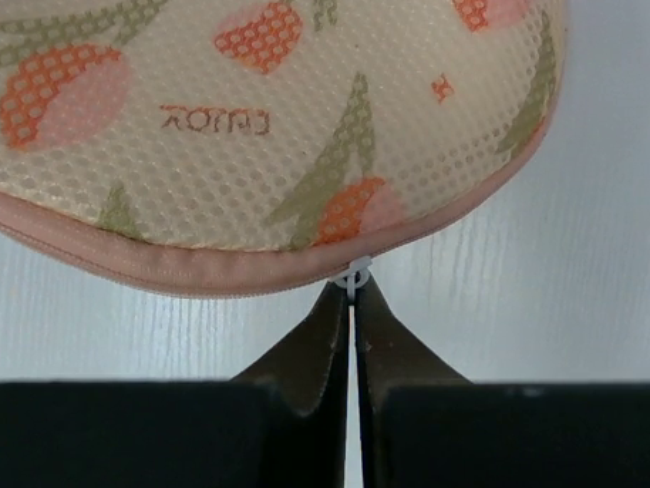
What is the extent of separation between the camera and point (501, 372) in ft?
0.77

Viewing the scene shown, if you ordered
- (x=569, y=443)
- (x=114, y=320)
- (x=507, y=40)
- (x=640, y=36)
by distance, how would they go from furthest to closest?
(x=114, y=320) > (x=640, y=36) > (x=507, y=40) > (x=569, y=443)

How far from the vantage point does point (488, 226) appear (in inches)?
8.90

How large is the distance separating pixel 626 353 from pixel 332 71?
18.5 cm

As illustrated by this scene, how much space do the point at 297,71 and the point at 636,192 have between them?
16.6 cm

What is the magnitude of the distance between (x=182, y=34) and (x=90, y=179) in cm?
3.9

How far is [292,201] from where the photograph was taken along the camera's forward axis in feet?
0.38

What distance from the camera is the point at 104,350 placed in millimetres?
246

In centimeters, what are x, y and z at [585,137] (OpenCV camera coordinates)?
(10.6, -4.3, 21.8)

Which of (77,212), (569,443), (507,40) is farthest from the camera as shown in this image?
(507,40)

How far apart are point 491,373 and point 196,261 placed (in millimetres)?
163

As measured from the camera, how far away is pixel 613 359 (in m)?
0.23

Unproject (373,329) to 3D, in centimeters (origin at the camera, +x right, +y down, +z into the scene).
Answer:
(0.9, 1.6, 10.4)

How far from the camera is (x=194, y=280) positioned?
11.5 cm

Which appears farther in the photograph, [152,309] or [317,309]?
[152,309]

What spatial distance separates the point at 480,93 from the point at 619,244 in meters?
0.13

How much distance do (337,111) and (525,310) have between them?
0.481 ft

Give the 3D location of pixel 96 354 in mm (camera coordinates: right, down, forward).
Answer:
(-98, 47, 247)

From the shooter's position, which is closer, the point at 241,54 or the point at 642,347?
the point at 241,54

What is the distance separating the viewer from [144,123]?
118mm

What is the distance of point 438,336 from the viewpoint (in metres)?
0.23

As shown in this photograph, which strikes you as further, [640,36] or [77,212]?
[640,36]

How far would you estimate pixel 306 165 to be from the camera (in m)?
0.12
